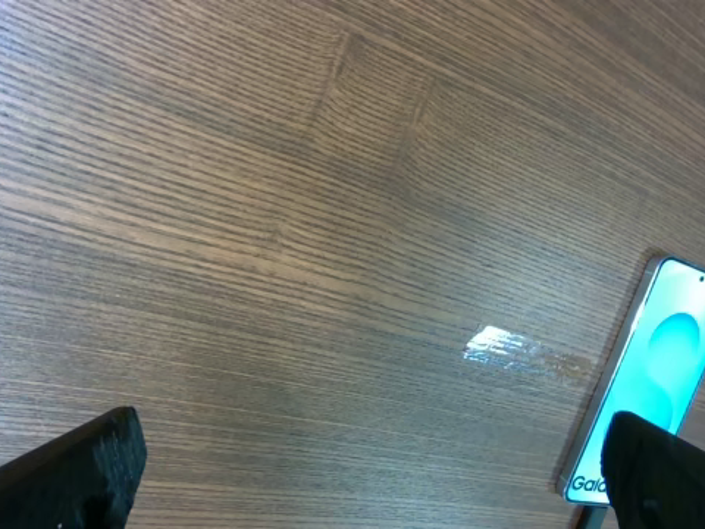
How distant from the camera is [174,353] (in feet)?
0.59

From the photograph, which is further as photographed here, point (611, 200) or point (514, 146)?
point (611, 200)

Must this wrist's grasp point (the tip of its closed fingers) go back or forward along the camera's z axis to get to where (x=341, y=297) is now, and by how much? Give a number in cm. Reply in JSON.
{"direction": "forward", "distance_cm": 9.9}

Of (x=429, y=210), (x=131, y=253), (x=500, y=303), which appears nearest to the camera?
(x=131, y=253)

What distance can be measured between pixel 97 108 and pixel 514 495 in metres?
0.26

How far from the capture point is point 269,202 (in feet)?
0.58

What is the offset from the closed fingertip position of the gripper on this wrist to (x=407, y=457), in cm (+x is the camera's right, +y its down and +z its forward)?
(2.1, 5.7, 12.7)

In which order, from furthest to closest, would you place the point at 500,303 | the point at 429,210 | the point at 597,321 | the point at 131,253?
the point at 597,321, the point at 500,303, the point at 429,210, the point at 131,253

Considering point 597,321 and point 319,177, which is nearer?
point 319,177

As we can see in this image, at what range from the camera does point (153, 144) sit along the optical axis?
0.532 ft

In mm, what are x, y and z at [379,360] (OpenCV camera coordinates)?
(12, 42, 206)

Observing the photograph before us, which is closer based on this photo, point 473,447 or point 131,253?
point 131,253

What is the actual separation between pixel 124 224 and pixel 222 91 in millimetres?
56

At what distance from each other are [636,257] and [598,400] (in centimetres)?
8.0

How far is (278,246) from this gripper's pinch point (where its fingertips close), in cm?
10.2

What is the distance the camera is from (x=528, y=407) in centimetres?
23.9

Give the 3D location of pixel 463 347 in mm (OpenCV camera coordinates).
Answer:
(51, 38, 218)

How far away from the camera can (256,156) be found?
0.17 m

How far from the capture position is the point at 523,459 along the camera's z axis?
0.25m

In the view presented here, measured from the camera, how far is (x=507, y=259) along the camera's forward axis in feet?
0.70

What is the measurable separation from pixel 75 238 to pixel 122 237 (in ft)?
0.05

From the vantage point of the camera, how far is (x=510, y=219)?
0.692ft

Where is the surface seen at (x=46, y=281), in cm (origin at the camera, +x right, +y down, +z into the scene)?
(-10.0, 0.6, 16.2)

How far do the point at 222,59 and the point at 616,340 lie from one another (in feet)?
0.76

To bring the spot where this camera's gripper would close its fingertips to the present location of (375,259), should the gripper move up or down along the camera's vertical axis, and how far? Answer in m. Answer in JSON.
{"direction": "up", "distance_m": 0.036}

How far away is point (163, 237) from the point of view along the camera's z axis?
0.17m
